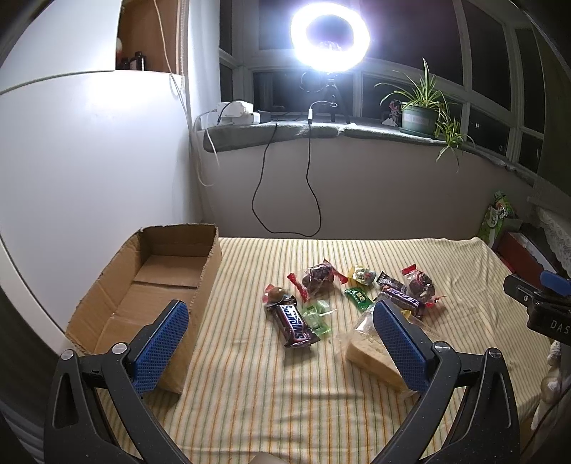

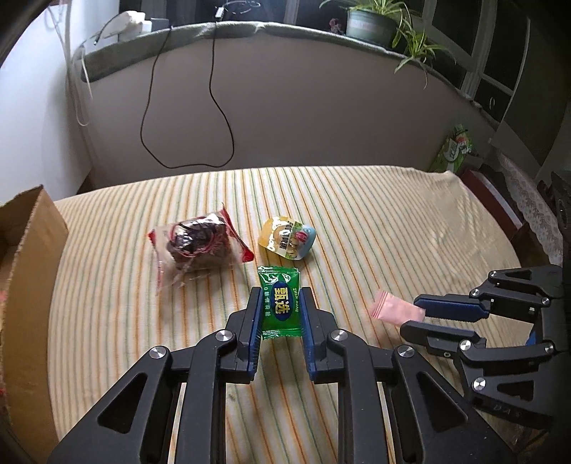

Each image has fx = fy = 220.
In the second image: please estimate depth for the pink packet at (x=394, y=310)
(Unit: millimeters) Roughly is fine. ~132 mm
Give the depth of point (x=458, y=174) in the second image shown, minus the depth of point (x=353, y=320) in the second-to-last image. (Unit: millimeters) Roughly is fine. 325 mm
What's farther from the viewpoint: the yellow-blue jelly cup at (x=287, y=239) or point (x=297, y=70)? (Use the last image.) point (x=297, y=70)
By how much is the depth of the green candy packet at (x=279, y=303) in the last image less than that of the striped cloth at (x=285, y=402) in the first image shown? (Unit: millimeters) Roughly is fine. 54 mm
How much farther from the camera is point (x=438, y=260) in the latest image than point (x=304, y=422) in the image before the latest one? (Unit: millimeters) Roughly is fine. 32 mm
